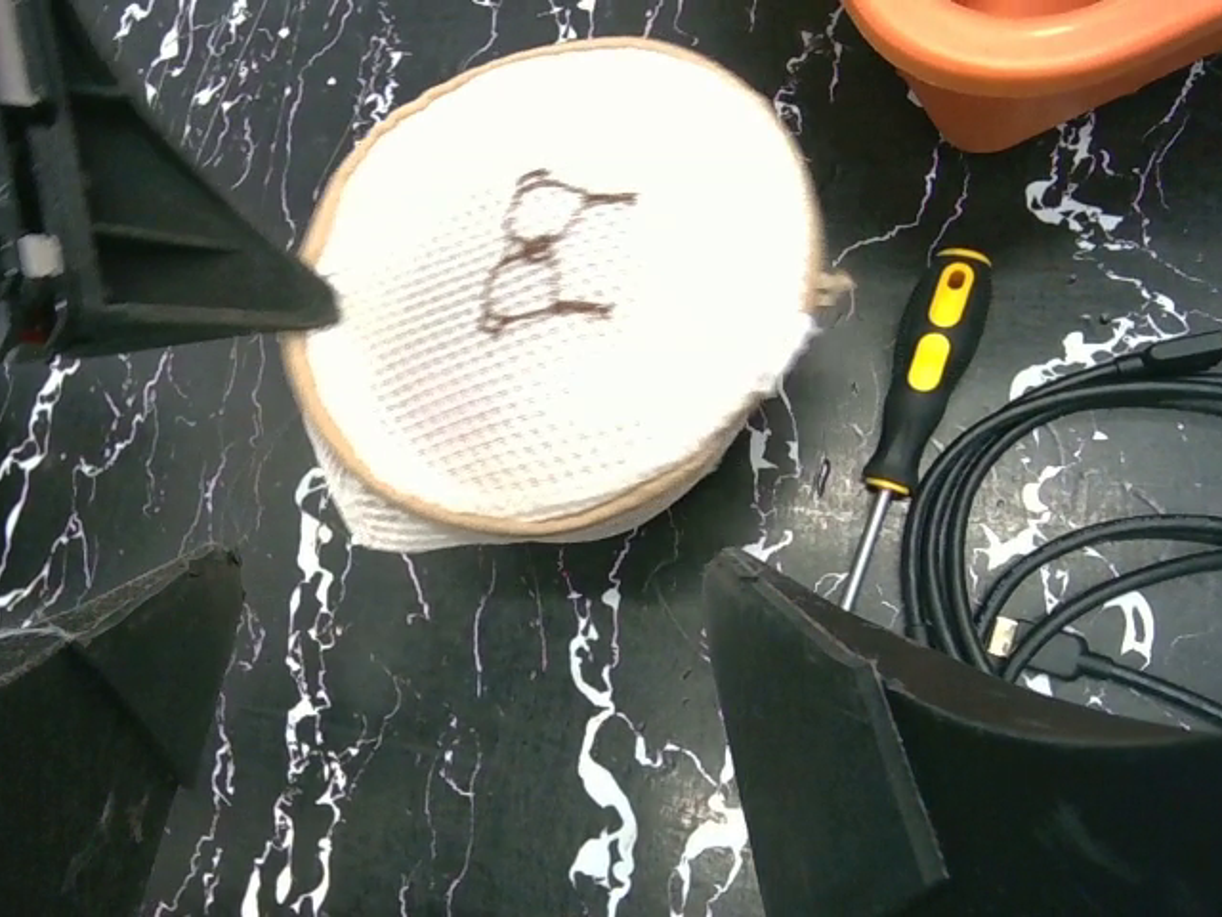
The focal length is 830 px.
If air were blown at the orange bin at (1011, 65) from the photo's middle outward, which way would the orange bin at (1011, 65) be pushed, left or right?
Right
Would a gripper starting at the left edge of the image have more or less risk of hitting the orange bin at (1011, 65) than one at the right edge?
Less
